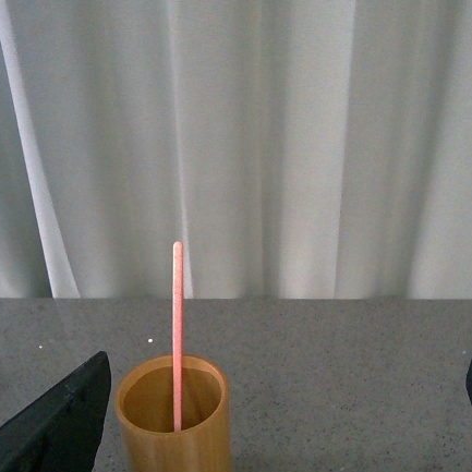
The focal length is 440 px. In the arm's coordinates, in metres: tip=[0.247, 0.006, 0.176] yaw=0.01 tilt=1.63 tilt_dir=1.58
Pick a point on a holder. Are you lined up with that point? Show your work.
Holder: pixel (173, 440)
Going straight down, the gripper lands: below the image
Error right in the image: about -0.058 m
Error up in the image: about 0.119 m
Image right, in the arm's axes = (cos(yaw), sin(yaw)) = (cos(0.01), sin(0.01)) = (1.000, 0.010)
Image up, in the arm's axes = (-sin(yaw), cos(yaw)) = (-0.010, 1.000)
Move = error right * image right + error up * image up = -0.058 * (1.000, 0.010) + 0.119 * (-0.010, 1.000) = (-0.059, 0.118) m
Target = tip + move = (0.247, 0.006) + (-0.059, 0.118) = (0.188, 0.124) m
Length of the move = sqrt((-0.059)^2 + 0.118^2) = 0.132 m
Lined up (within 0.02 m)? 0.132 >= 0.02, so no
